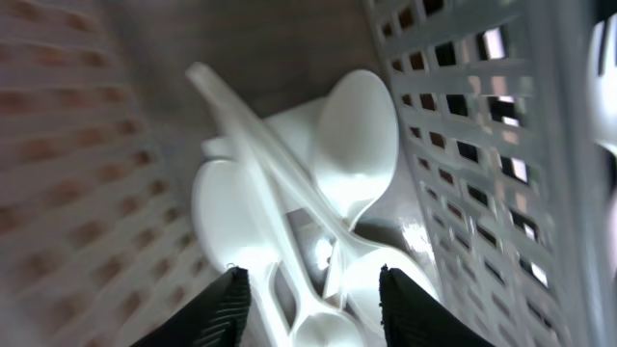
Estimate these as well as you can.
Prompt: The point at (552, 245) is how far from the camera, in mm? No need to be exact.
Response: 66 millimeters

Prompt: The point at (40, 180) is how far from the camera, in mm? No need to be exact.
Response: 84 millimeters

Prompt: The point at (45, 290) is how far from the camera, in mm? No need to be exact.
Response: 77 millimeters

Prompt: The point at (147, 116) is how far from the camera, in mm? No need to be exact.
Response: 140 millimeters

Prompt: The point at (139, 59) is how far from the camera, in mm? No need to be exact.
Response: 133 millimeters

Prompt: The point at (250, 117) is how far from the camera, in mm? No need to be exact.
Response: 139 millimeters

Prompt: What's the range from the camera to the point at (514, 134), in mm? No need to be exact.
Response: 66 millimeters

